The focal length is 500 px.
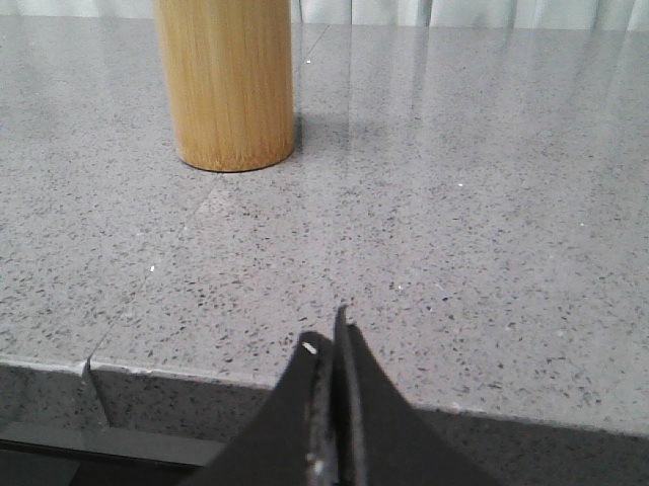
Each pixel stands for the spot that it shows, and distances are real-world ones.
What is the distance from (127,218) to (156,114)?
0.16 m

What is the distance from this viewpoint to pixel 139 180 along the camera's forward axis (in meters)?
0.31

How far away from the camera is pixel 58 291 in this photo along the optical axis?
0.728 feet

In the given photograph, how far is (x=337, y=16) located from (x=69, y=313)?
61.5 centimetres

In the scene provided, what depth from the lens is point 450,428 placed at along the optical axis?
172 mm

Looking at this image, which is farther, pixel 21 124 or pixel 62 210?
pixel 21 124

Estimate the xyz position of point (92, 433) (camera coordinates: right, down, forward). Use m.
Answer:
(-0.092, 0.081, 0.202)

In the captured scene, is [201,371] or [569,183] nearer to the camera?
[201,371]

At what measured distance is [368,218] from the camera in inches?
10.69

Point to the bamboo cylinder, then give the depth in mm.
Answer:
[225,82], 286 mm

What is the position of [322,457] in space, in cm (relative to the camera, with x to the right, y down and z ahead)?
(0.0, 3.6, 8.0)

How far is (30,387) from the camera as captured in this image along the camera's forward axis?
0.19 metres

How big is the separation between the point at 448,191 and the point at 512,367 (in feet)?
0.44

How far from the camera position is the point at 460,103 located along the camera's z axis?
42.5 cm

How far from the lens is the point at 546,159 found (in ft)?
1.09

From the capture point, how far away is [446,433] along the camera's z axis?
0.17 meters

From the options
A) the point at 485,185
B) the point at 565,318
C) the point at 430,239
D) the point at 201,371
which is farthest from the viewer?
the point at 485,185

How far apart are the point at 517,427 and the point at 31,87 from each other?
0.49 m
